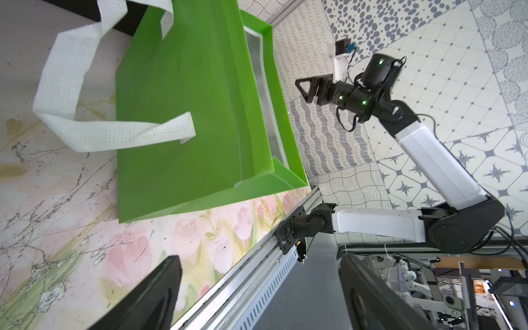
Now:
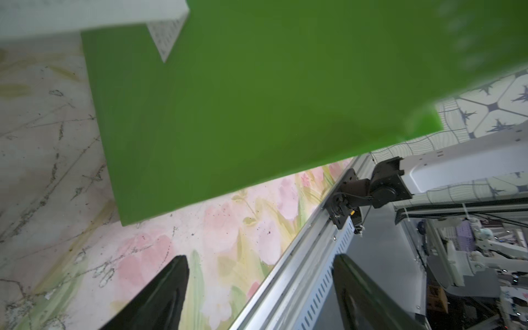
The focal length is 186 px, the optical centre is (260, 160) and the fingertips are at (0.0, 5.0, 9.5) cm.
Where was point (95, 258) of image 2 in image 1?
[94, 243]
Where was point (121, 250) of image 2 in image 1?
[113, 241]
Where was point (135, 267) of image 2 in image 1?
[120, 255]
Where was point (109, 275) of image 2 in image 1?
[101, 258]
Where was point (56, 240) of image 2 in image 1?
[71, 226]
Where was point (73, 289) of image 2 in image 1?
[76, 263]
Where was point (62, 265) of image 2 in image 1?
[72, 244]
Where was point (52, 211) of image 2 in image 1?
[72, 206]
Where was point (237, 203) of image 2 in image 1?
[202, 220]
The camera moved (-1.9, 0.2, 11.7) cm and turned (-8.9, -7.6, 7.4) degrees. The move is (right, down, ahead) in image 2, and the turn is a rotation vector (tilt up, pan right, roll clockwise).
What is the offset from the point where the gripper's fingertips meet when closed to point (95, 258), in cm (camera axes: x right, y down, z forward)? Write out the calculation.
Match in image 1: (94, 243)
Lens distortion: small
With the camera's turn undone = (94, 243) rotated by (8.9, 7.6, -7.4) degrees = (150, 220)
Shift in x = 150 − 95 = 55 px
Pixels from centre = 150 − 260 = -110 px
Depth = (focal length × move right − pixels from centre × move ahead) ÷ shift = (186 × (-1.9) − (-110) × 11.7) ÷ 55 = (-353.4 − (-1287)) ÷ 55 = 933.6 ÷ 55 = 17.0 cm
Right of the camera ≈ -15.1 cm
Down from the camera ≈ 8.4 cm
From the fingertips = (right, down, depth) − fingertips = (-15.1, 8.4, 17.0) − (0.0, 5.0, 9.5) = (-15.1, 3.4, 7.5) cm
Would the fingertips close on that exact spot? no
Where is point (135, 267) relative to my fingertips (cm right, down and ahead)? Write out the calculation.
Match in image 1: (120, 255)
Lens distortion: small
With the camera's turn undone = (120, 255) rotated by (8.9, 7.6, -7.4) degrees = (172, 228)
Shift in y = 228 − 267 = -39 px
Pixels from centre = 228 − 160 = 68 px
Depth = (focal length × move down − pixels from centre × move ahead) ÷ shift = (186 × 0.2 − 68 × 11.7) ÷ (-39) = (37.2 − 795.6) ÷ (-39) = -758.4 ÷ (-39) = 19.4 cm
Right of the camera ≈ -13.1 cm
Down from the camera ≈ 10.5 cm
From the fingertips = (right, down, depth) − fingertips = (-13.1, 10.5, 19.4) − (0.0, 5.0, 9.5) = (-13.1, 5.5, 9.9) cm
Would the fingertips close on that exact spot? no
